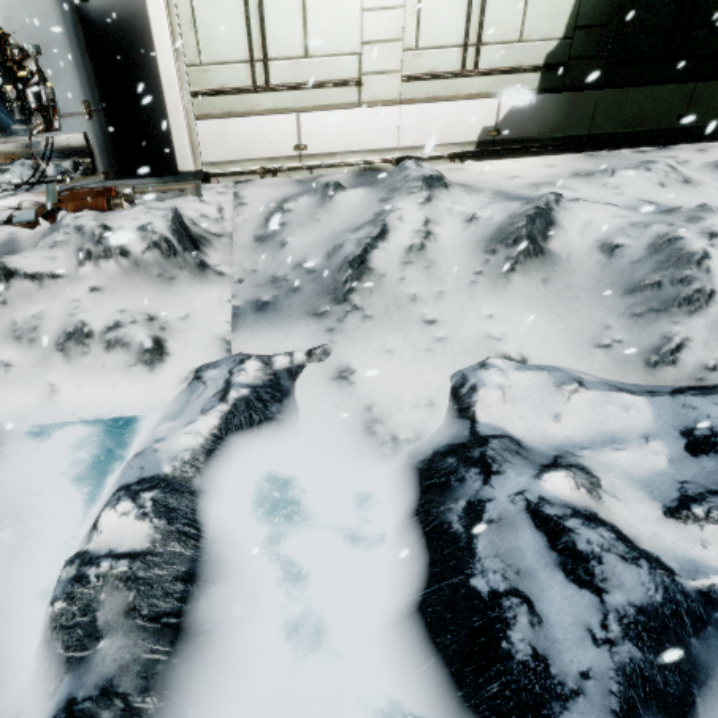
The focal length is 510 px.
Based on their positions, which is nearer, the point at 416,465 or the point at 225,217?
the point at 416,465

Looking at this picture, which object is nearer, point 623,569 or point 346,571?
point 623,569

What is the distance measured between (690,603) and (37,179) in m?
10.4

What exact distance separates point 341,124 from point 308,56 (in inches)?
46.2

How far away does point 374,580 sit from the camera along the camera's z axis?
3740mm

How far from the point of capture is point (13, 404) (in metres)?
5.21

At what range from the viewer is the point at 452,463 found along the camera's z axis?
168 inches

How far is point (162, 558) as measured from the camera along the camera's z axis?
3.38 metres

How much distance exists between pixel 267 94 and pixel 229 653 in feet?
28.9

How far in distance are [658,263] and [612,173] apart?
315cm

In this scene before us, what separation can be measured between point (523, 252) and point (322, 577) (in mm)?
4822

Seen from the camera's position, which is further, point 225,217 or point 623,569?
point 225,217

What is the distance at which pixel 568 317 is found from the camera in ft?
20.5

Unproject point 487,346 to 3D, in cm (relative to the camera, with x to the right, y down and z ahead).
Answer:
(140, -11, 590)

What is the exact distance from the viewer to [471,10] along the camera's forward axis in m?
9.08

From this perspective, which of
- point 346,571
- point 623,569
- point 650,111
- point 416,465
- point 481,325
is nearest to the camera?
point 623,569

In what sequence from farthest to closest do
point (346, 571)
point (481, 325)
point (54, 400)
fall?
point (481, 325) > point (54, 400) > point (346, 571)

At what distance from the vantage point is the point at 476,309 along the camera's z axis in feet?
20.7

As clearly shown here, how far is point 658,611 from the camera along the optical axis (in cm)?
312

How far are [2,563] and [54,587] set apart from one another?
2.16ft

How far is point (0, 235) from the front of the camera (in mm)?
7747

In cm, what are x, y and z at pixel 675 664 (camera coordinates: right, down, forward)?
(179, 176, 296)

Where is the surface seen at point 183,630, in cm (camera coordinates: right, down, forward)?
(-116, 179, 309)
